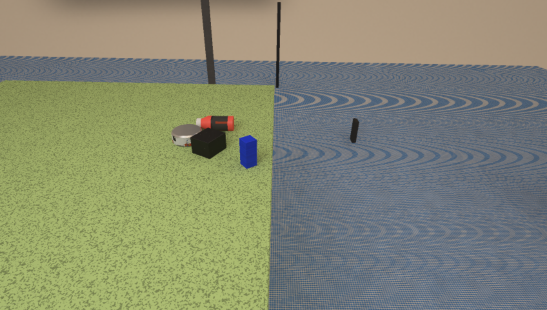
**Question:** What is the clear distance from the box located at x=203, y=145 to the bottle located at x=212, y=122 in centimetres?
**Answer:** 5.7

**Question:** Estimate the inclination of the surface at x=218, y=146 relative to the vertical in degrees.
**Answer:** 0

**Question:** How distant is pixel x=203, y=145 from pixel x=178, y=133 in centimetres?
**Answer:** 10.9

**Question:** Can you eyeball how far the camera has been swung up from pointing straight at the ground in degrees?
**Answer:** 59

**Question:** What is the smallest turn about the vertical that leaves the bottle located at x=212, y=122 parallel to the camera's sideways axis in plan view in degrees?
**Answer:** 0

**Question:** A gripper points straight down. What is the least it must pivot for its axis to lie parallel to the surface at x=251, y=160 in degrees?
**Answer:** 0

